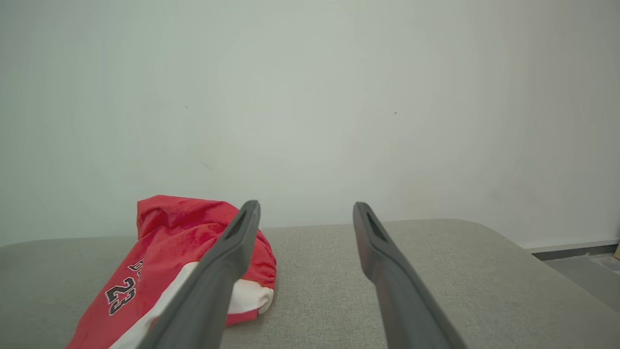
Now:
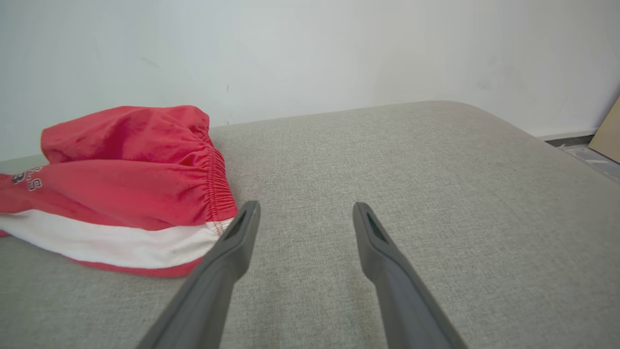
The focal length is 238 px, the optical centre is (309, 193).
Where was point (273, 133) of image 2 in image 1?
[308, 248]
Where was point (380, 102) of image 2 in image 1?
[400, 208]
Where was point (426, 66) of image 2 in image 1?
[441, 180]
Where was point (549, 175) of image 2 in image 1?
[563, 318]
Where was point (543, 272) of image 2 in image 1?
out of view
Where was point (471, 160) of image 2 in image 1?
[490, 297]
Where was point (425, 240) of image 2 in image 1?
out of view
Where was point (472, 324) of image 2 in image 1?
out of view
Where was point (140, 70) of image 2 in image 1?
[197, 171]
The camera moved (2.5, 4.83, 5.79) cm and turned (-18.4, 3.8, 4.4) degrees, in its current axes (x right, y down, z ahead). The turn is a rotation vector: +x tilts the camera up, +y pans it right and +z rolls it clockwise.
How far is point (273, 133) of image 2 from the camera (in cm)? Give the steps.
In image 1: (308, 248)
Lens distortion: small
Corrected for the turn = (308, 248) rotated by (18.4, -3.8, -4.4) degrees = (293, 171)
Disparity in y = 171 − 133 = 38 px
Pixels from centre = 171 − 193 = -22 px
Depth = (focal length × move down − pixels from centre × move ahead) ÷ disparity = (238 × 4.83 − (-22) × 5.79) ÷ 38 = (1149.54 − (-127.38)) ÷ 38 = 1276.92 ÷ 38 = 33.6 cm
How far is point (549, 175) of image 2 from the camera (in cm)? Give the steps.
In image 1: (563, 318)
Lens distortion: too large to triangulate
Estimated depth ≈ 23.0 cm
